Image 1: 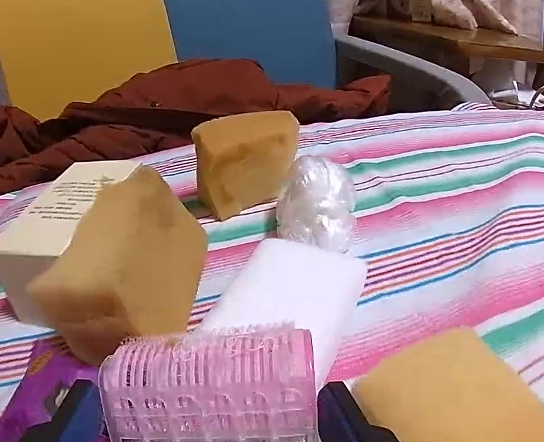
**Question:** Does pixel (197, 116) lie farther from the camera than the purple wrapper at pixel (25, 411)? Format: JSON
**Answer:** {"result": true}

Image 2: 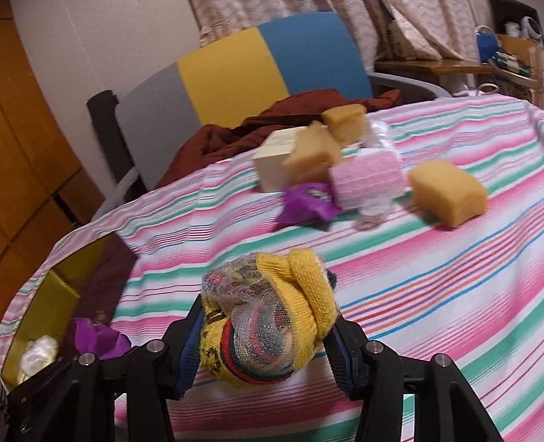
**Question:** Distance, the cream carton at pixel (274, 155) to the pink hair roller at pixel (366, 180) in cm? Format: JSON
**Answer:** {"result_cm": 11.6}

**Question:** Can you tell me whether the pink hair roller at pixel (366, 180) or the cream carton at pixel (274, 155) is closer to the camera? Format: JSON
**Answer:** {"result": "pink hair roller"}

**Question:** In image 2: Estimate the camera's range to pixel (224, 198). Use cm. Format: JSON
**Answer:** {"result_cm": 34.7}

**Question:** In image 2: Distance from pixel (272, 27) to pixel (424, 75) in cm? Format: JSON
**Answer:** {"result_cm": 66.0}

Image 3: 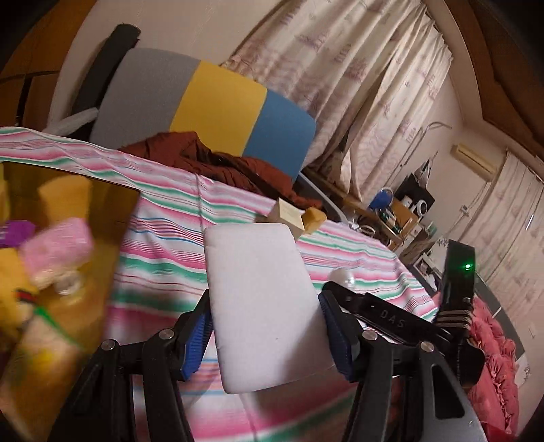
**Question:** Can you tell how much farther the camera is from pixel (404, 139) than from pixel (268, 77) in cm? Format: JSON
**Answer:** {"result_cm": 50.0}

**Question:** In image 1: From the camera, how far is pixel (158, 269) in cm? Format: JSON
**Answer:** {"result_cm": 15.4}

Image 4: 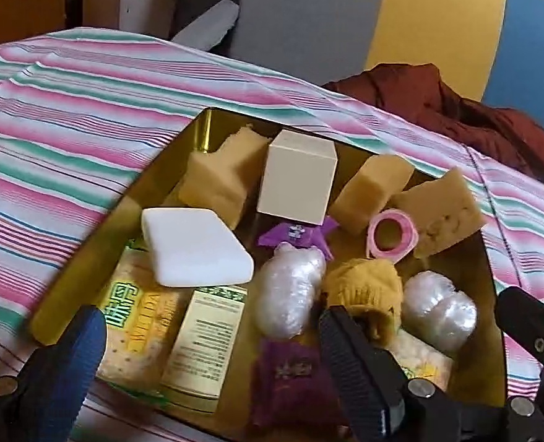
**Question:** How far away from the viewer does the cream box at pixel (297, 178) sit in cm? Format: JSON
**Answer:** {"result_cm": 26.8}

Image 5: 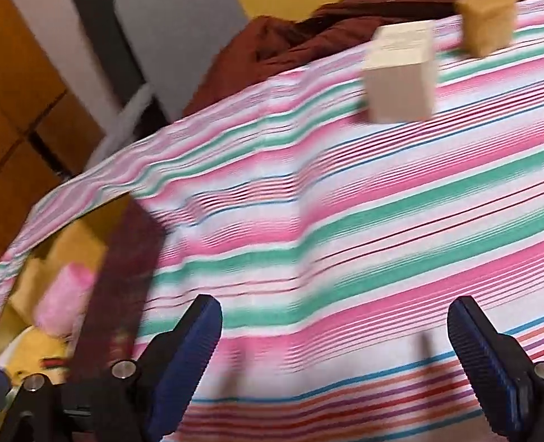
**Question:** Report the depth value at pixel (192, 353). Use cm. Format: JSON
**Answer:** {"result_cm": 9.7}

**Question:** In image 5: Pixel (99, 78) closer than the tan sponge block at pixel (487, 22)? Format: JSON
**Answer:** {"result": false}

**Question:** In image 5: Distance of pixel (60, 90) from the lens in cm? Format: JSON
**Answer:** {"result_cm": 119.1}

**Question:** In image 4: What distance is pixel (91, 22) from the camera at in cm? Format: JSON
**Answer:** {"result_cm": 99.5}

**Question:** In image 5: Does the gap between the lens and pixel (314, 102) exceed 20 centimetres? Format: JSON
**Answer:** {"result": true}

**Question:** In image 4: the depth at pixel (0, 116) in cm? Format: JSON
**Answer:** {"result_cm": 34.9}

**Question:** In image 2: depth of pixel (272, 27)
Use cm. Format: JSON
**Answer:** {"result_cm": 78.2}

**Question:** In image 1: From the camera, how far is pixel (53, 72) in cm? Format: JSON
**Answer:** {"result_cm": 73.8}

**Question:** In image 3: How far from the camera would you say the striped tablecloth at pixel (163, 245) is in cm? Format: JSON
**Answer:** {"result_cm": 22.3}

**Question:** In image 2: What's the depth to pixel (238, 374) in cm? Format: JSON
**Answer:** {"result_cm": 7.4}

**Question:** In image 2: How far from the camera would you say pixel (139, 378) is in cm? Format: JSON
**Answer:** {"result_cm": 5.2}

